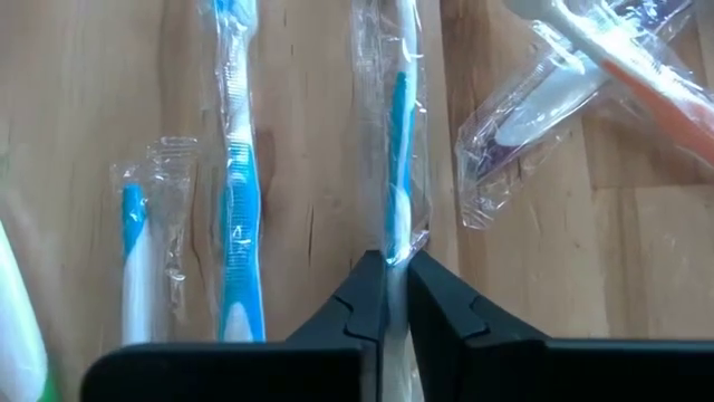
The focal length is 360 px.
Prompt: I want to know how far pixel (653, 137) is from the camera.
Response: 11.4 centimetres

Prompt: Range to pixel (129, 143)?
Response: 11.6 centimetres

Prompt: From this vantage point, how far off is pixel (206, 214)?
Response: 11.1 centimetres

